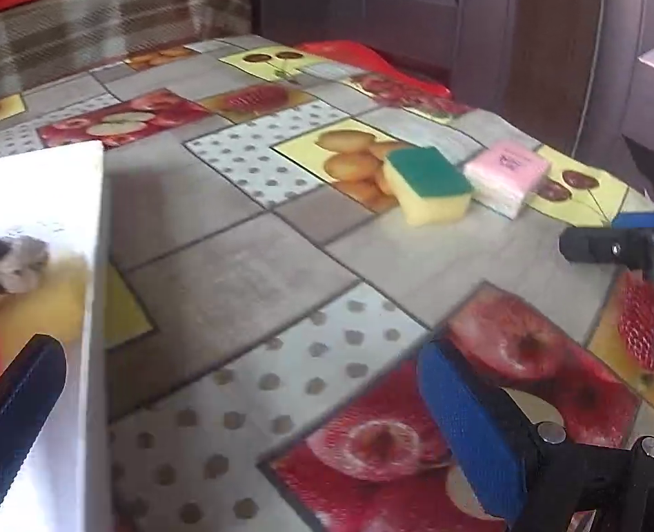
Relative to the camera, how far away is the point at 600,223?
0.943 feet

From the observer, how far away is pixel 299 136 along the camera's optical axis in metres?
0.357

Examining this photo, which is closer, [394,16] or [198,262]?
[198,262]

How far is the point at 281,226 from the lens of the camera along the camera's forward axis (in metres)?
0.262

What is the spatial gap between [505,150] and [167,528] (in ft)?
1.050

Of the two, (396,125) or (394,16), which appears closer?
(396,125)

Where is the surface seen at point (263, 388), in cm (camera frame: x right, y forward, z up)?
(-2.5, 17.6, -5.3)

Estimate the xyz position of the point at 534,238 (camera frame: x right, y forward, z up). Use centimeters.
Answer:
(14.6, 27.1, 1.6)

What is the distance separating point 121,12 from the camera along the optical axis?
0.541 m

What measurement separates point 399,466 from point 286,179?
8.53 inches

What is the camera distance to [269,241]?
0.823 ft

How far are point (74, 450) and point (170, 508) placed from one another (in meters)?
0.045

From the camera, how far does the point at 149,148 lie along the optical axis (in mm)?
325

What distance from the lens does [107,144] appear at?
12.93 inches

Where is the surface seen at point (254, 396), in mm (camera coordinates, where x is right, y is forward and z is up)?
(-29, 172, -56)

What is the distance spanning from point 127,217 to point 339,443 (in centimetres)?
19.5

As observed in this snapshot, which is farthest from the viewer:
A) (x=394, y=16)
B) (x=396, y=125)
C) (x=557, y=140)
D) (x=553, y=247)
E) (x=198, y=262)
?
(x=394, y=16)

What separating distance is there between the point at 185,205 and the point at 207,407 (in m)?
0.152

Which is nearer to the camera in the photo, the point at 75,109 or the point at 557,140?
the point at 75,109

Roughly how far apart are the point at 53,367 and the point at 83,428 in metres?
0.027

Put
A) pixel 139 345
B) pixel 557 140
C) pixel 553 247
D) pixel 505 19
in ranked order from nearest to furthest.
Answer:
pixel 139 345 < pixel 553 247 < pixel 557 140 < pixel 505 19

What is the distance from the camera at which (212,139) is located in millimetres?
343

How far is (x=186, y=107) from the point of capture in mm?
393
